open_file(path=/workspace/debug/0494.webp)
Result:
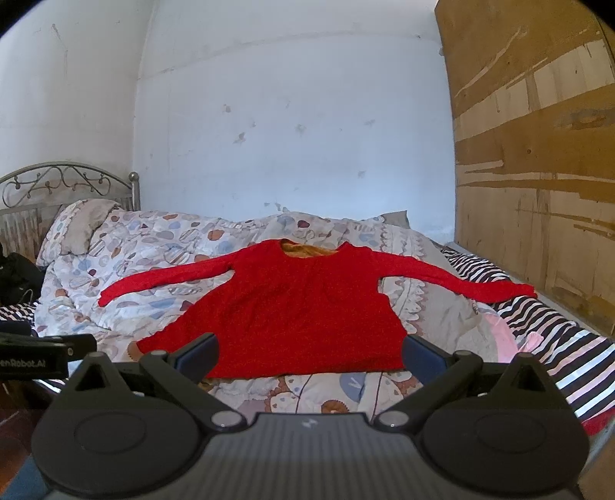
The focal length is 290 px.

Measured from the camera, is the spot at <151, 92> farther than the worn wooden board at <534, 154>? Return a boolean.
True
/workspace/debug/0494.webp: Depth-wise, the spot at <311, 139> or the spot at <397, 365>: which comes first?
The spot at <397, 365>.
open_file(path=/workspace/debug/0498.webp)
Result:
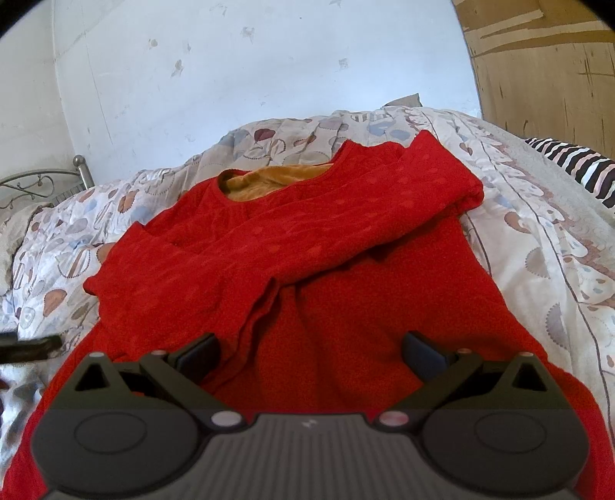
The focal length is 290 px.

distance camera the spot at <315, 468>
~0.04 meters.
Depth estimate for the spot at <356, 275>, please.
~0.18 meters.
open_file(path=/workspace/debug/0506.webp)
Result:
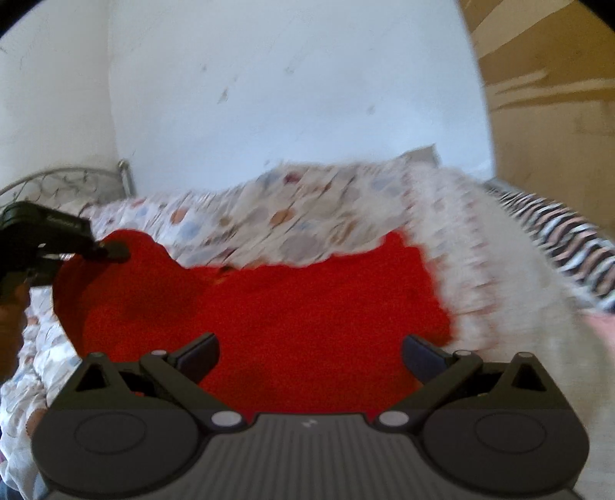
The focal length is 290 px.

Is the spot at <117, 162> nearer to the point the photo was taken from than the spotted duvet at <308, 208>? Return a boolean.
False
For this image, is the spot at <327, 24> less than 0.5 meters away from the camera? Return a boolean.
False
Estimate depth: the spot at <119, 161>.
~1.64 meters.
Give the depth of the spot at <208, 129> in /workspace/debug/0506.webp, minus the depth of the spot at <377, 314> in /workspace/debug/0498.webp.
1.33 meters.
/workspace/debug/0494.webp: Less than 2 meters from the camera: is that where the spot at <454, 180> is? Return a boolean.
True
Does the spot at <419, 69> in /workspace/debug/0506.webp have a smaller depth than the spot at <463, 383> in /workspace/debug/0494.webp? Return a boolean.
False
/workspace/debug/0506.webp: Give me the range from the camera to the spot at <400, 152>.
~1.32 meters.
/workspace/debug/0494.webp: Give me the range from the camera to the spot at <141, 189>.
~1.93 meters.
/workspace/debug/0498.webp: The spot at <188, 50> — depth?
~1.03 meters.
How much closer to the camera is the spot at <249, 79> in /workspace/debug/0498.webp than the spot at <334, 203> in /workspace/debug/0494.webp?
0.64 meters.
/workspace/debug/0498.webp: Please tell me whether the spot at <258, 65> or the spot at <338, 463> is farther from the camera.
The spot at <258, 65>.
